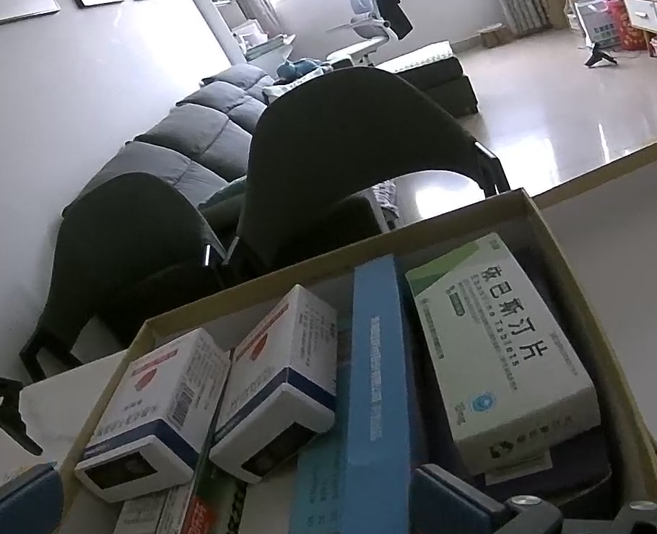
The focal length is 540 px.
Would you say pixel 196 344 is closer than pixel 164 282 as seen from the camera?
Yes

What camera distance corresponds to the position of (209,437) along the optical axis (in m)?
0.246

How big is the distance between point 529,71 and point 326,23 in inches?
73.51

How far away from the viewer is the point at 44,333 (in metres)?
0.960

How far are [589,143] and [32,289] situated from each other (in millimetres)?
2157

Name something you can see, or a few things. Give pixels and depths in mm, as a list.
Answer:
- grey sofa (188, 138): 1797 mm
- tan cardboard box (585, 304): 179 mm

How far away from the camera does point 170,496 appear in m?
0.223

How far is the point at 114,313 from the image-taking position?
1081mm

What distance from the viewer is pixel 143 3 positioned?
2485 mm

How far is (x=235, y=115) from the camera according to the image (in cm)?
225.0

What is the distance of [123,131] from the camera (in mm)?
1842

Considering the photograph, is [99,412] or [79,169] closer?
[99,412]

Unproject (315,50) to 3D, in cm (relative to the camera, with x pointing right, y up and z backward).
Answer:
(-5.8, 186.8, -442.1)

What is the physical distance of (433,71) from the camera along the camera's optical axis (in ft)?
9.139

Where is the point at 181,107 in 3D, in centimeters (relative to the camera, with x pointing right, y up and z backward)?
(-56.0, 64.9, -203.8)

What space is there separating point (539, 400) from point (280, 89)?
2798mm

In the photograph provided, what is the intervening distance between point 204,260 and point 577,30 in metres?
4.014

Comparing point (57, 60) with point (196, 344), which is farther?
point (57, 60)
